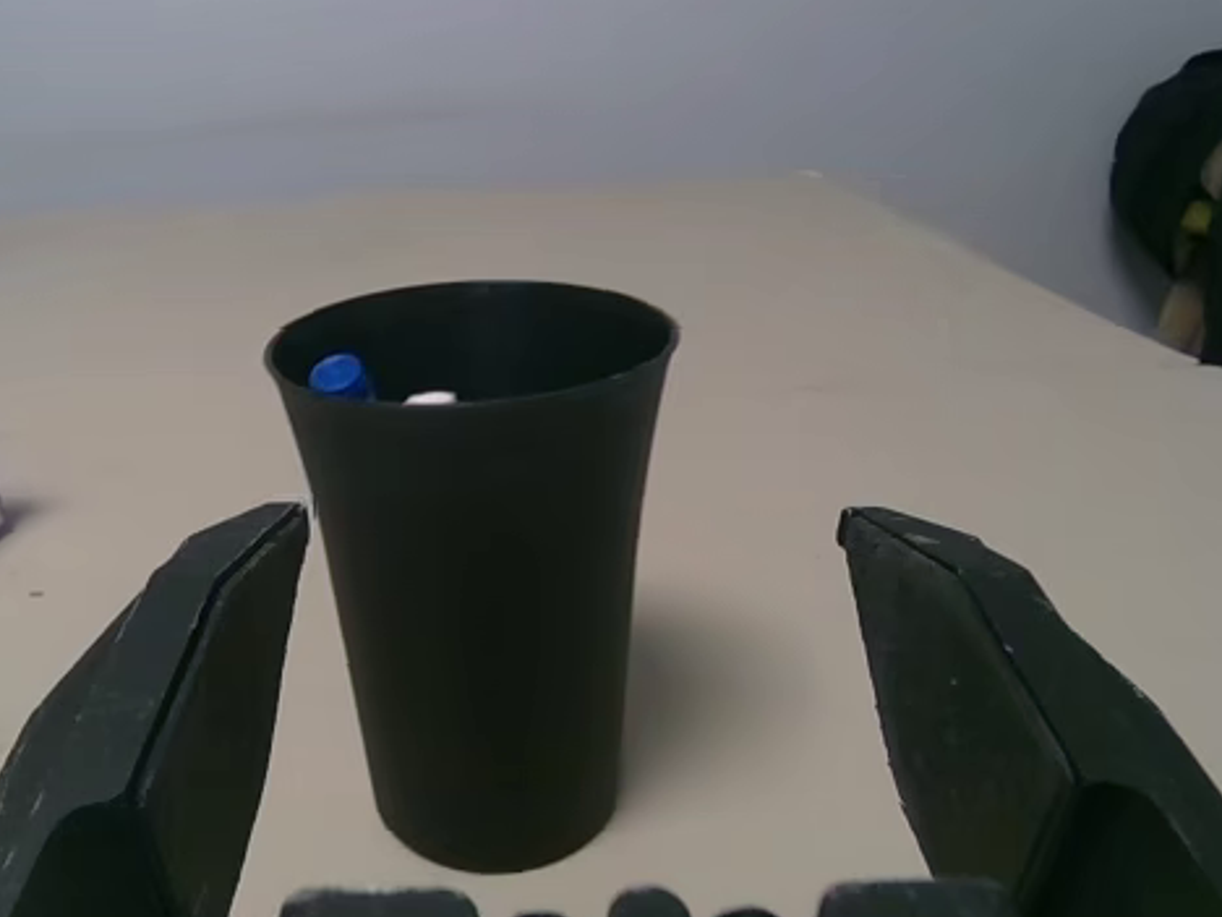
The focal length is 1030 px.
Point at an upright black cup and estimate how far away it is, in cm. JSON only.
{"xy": [481, 573], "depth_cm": 19.3}
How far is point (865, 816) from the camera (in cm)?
23.6
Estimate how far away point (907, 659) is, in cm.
10.7
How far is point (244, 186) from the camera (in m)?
1.345
